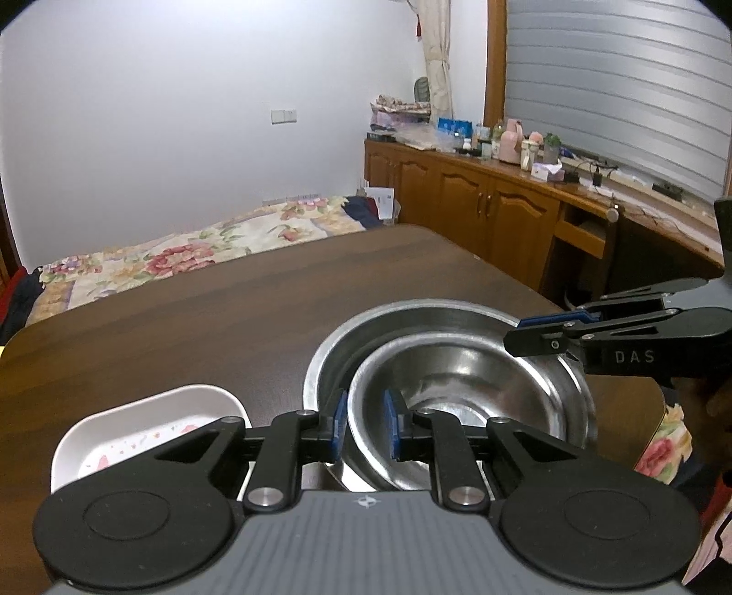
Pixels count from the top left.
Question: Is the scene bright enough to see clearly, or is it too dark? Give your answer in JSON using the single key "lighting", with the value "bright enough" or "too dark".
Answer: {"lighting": "bright enough"}

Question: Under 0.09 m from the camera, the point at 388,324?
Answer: no

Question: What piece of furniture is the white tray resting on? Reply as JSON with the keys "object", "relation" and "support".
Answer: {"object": "white tray", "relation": "on", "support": "brown table"}

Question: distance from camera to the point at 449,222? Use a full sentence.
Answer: The range from the camera to the point at 449,222 is 1.71 m.

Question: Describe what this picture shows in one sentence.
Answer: A black and grey gripper is held over a brown table with nested shiny metal bowls and a white tray, with floral fabric, a white wall and a wooden cabinet counter by a shuttered window behind.

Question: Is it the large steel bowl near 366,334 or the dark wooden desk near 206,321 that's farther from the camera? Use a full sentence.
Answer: Depth comparison of the large steel bowl near 366,334 and the dark wooden desk near 206,321: the farther is the dark wooden desk.

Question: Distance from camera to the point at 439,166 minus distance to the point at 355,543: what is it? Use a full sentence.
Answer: The difference in camera distance, the point at 439,166 minus the point at 355,543, is 1.60 m.

